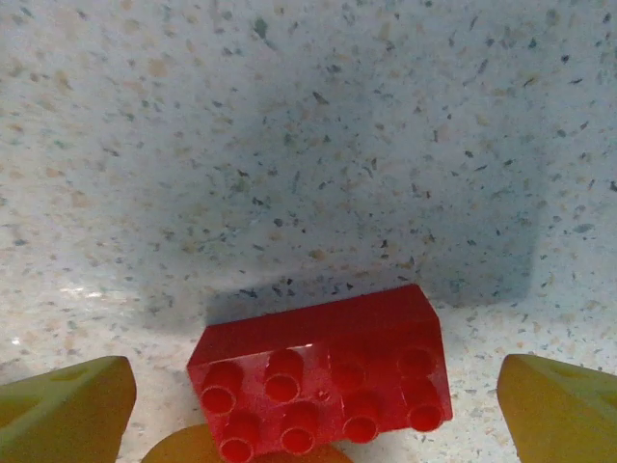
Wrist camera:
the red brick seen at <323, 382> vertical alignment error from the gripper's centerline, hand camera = Down 0.3 centimeters.
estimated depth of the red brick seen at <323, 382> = 9.5 centimeters.
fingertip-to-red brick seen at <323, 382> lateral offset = Right 0.2 centimeters.
